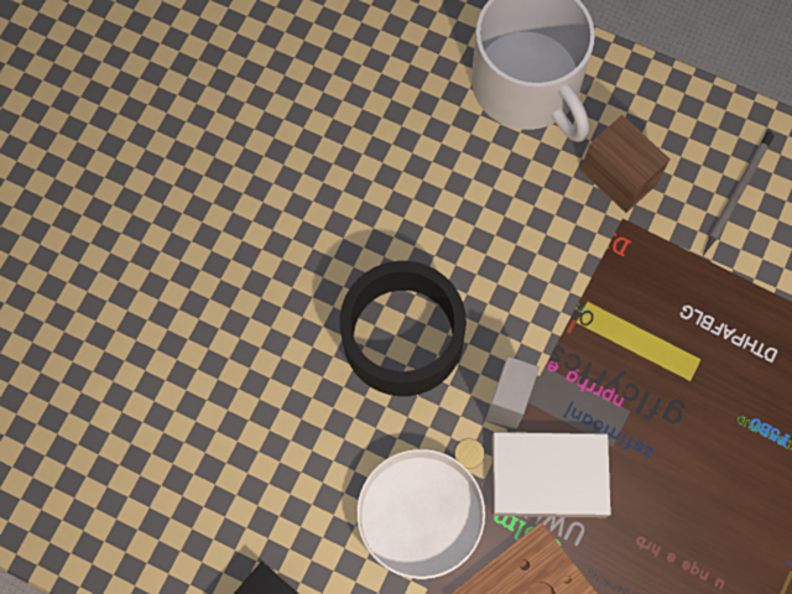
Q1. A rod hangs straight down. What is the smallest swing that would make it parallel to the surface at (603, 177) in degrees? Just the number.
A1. 0

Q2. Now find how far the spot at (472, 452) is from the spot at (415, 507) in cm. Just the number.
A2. 6

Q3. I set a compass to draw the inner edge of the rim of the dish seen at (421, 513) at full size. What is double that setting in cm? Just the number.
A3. 9

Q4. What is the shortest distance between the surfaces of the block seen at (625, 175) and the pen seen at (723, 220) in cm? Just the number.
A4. 5

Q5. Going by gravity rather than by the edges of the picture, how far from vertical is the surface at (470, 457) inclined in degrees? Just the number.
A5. 90

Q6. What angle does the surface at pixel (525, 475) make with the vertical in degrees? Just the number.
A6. 90

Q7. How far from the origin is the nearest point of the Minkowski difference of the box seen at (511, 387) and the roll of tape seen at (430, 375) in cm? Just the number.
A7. 3

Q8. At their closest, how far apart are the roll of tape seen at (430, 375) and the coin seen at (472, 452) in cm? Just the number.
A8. 5

